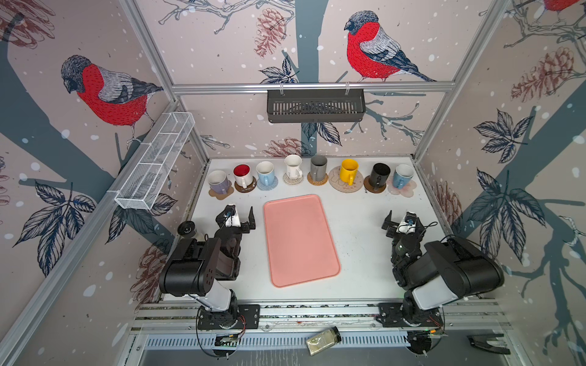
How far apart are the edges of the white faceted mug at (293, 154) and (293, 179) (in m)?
0.122
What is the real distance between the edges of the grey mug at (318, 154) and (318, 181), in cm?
13.0
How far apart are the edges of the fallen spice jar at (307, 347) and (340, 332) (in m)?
0.107
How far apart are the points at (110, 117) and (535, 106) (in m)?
1.231
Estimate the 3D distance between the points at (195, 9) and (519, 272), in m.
1.341
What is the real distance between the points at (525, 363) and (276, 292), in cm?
79.4
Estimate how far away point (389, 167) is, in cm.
104.8
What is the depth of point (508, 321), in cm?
74.2
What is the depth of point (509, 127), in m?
0.696
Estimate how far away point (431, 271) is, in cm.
56.7
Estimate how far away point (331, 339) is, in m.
0.673
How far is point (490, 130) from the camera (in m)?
0.764
